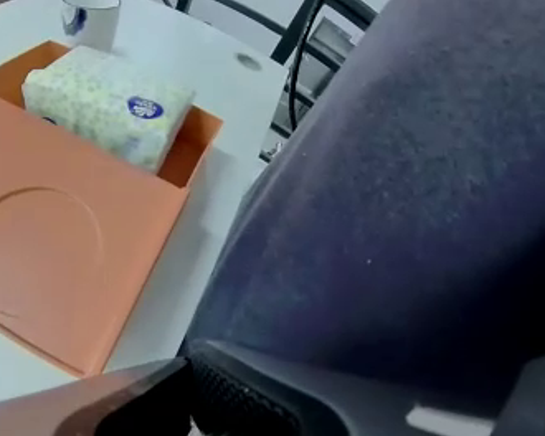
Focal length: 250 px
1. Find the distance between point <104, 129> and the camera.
6.0 in
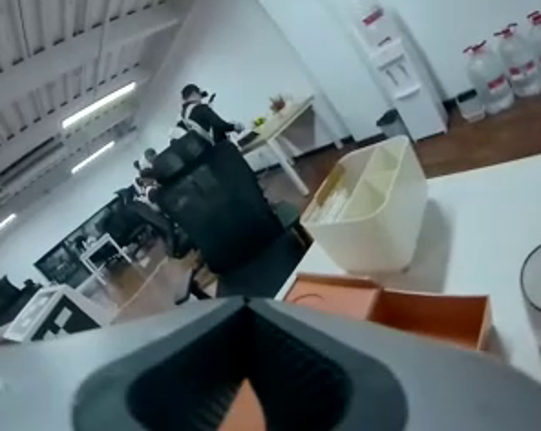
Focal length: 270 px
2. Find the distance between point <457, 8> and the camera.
62.5 in
